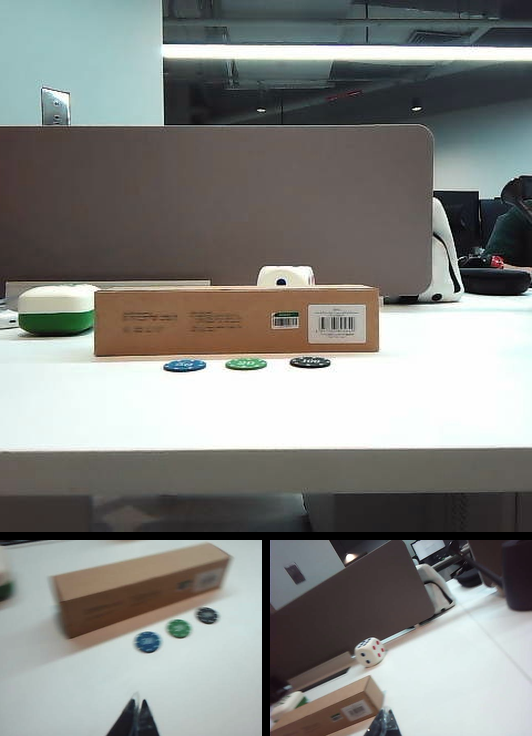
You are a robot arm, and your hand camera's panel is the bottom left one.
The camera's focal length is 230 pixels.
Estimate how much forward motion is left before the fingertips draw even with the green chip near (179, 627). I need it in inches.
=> 9.8 in
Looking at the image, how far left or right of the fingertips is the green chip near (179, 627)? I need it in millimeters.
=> right by 37 mm
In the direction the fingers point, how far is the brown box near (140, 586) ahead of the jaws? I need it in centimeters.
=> 25.8 cm
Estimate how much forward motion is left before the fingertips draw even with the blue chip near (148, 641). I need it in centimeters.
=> 21.6 cm
